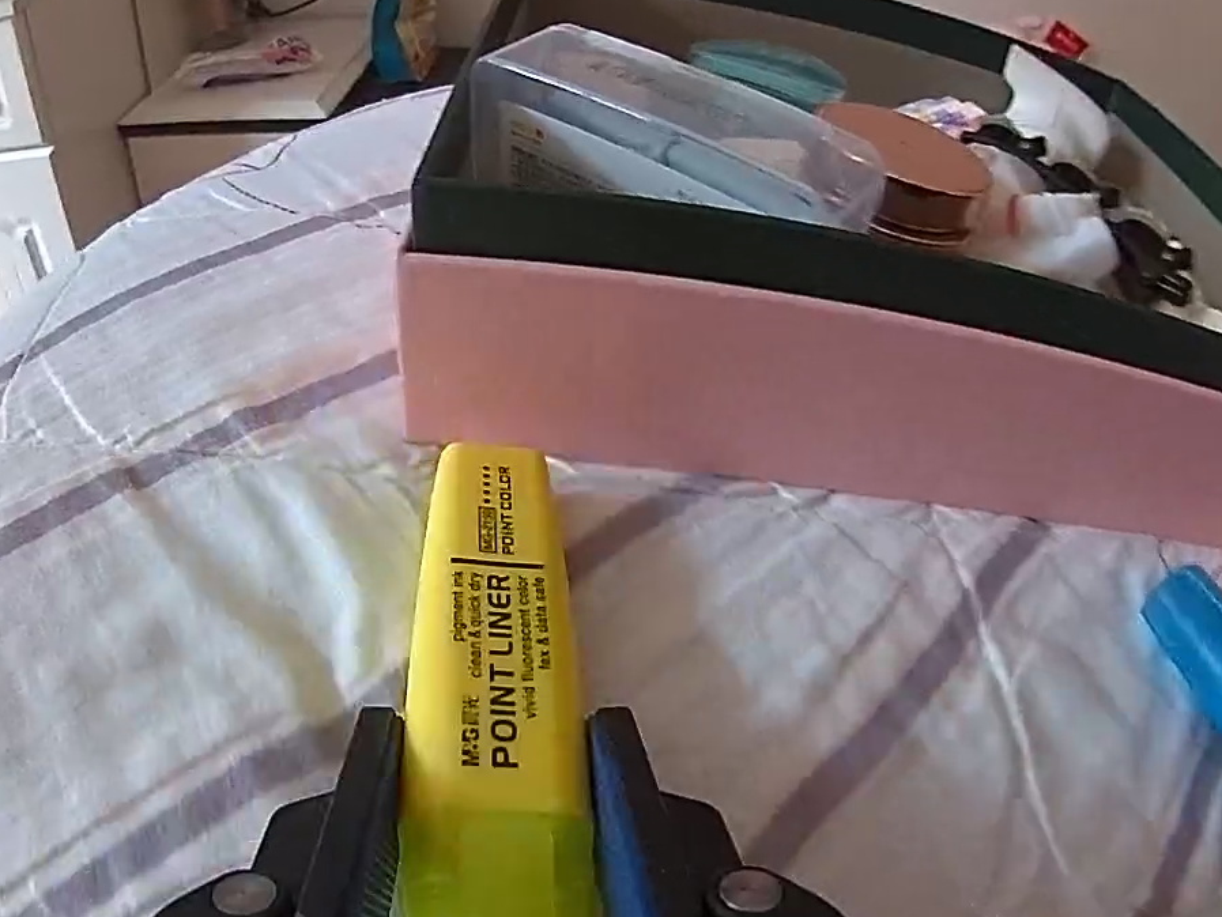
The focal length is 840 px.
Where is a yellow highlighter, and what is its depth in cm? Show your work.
Pixel: (494, 699)
Endpoints: (401, 751), (589, 742)
Size in pixels = √((589 − 401)² + (751 − 742)²) = 188 px
Actual size ≈ 2.4 cm
Depth = focal length × actual size / size in pixels = 840 × 2.4 / 188 = 10.7 cm
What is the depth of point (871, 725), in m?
0.129
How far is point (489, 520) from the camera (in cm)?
13.6
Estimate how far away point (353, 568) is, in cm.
14.6
